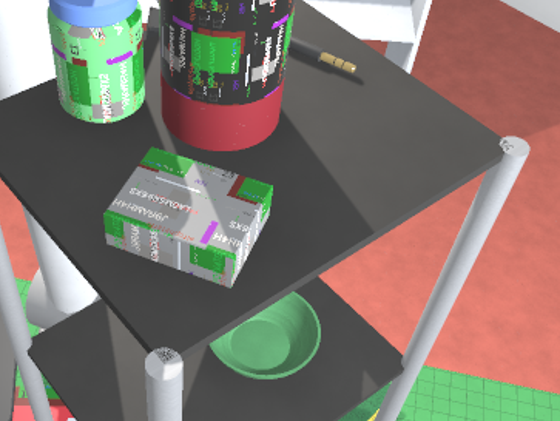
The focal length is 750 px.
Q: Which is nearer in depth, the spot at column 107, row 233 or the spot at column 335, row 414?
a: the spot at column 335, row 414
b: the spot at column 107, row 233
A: b
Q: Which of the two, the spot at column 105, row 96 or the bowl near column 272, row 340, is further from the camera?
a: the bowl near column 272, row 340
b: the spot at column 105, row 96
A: a
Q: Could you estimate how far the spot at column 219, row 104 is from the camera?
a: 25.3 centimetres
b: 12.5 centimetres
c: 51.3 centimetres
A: c
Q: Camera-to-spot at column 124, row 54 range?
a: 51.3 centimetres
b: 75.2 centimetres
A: a
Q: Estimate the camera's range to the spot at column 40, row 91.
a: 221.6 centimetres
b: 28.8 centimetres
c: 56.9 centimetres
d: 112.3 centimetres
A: c
